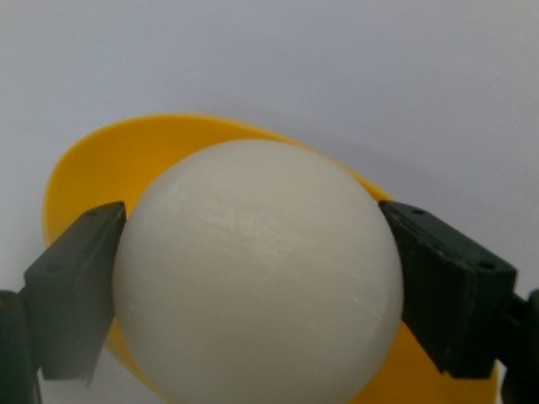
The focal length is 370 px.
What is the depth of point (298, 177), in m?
0.073
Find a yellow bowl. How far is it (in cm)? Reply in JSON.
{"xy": [106, 170], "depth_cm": 12.6}
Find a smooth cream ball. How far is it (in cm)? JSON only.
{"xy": [260, 275], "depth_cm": 6.6}
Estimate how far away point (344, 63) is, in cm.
17.3
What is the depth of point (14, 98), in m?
0.196
